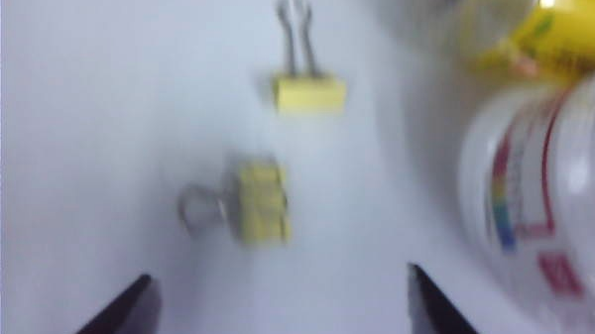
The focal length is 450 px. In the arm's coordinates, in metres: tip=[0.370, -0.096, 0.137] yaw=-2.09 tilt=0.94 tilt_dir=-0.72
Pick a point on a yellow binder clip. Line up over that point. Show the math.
Yellow binder clip: pixel (313, 91)
Spot straight below the gripper: (247, 287)
Gap right in the picture ≈ 0.017 m
Gap up in the picture ≈ 0.066 m
Picture right, in the arm's axes = (cos(yaw), sin(yaw)) = (cos(-2.09), sin(-2.09)) = (-0.496, -0.868)
Picture up, in the arm's axes = (-sin(yaw), cos(yaw)) = (0.868, -0.496)
Move = gap right × picture right + gap up × picture up = 0.017 × (-0.496, -0.868) + 0.066 × (0.868, -0.496) = (0.049, -0.047) m
New position = tip + move = (0.370, -0.096) + (0.049, -0.047) = (0.419, -0.143) m
Distance to move = √(0.049² + (-0.047)²) = 0.068 m
Lined up to begin with (within 0.02 m)? 0.068 ≥ 0.02, so no
